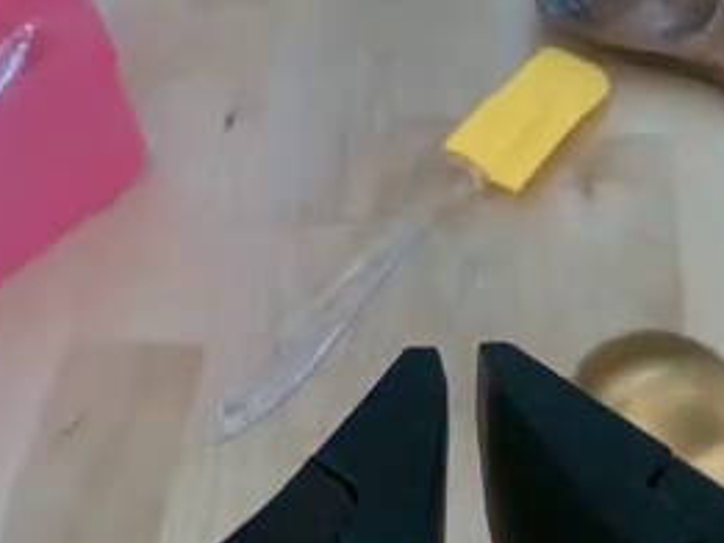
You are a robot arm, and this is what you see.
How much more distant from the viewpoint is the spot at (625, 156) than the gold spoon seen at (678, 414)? It's 7.3 cm deeper.
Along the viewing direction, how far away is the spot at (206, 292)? Around 28.4 cm.
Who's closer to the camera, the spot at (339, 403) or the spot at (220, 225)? The spot at (339, 403) is nearer.
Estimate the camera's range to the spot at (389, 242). Looks like 28.0 cm.
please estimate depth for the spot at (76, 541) Maybe 24.7 cm.
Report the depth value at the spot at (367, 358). Looks like 26.0 cm.
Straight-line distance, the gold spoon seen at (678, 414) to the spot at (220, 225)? My estimate is 15.7 cm.
